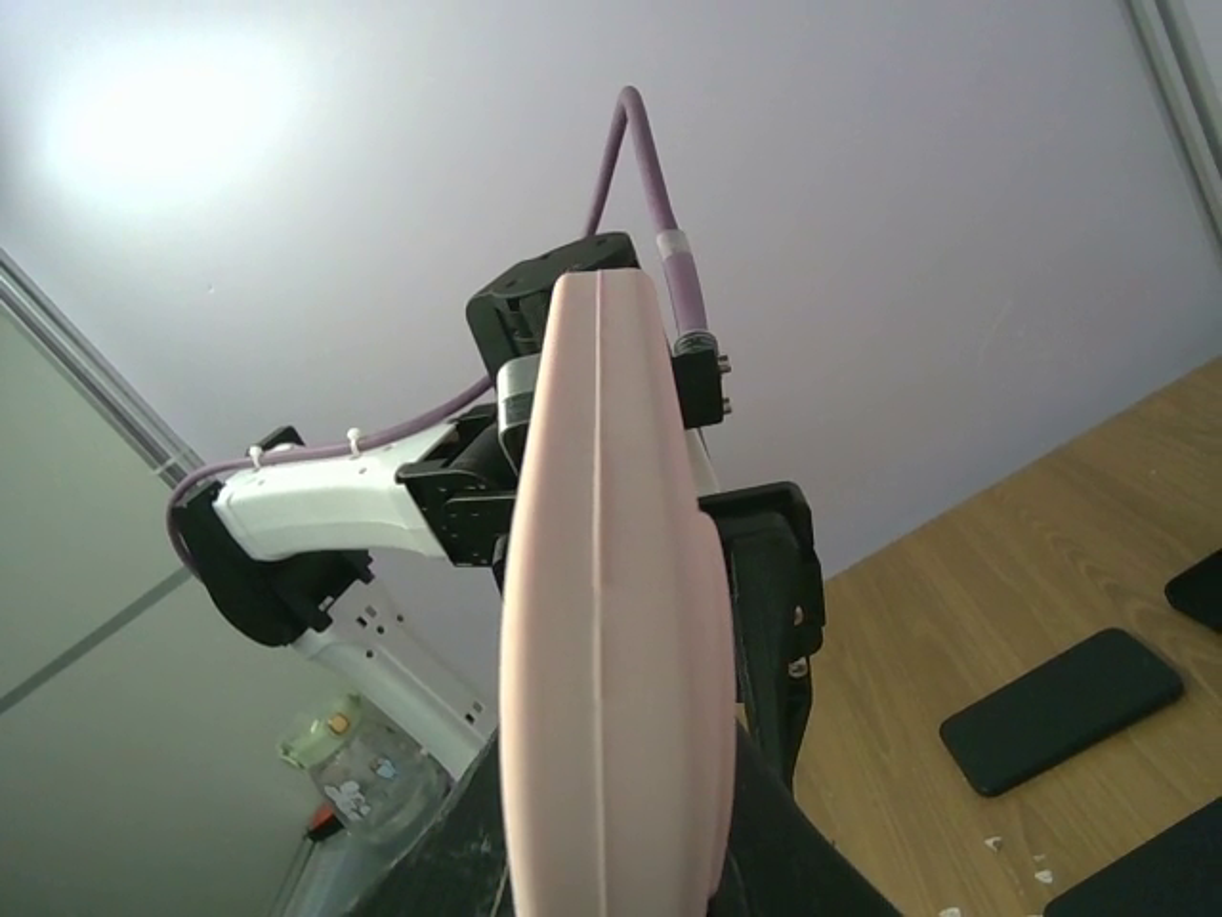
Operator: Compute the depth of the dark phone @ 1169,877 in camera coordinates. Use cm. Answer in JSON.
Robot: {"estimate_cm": 38.8}
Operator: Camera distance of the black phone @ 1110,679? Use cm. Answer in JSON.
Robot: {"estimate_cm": 49.5}
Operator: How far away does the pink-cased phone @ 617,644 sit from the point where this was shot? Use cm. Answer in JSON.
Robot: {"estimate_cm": 6.4}
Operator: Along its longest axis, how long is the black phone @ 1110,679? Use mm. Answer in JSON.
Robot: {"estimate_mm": 147}
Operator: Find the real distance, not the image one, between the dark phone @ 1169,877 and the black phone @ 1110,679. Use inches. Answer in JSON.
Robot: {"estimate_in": 5.3}
